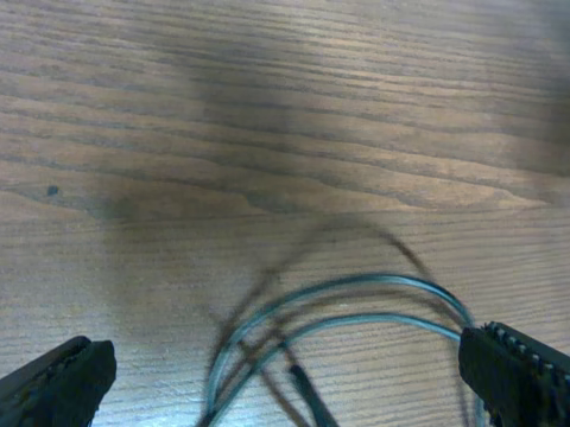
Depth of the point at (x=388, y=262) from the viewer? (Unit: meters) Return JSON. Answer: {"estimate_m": 0.221}
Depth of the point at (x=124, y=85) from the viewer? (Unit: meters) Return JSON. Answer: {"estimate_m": 0.203}
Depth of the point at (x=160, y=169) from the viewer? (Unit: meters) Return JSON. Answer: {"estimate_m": 0.200}
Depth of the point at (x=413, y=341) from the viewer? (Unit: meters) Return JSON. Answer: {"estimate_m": 0.216}
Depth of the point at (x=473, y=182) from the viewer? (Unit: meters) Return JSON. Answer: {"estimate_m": 0.248}
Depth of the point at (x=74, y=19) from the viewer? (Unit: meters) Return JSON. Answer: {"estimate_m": 0.204}
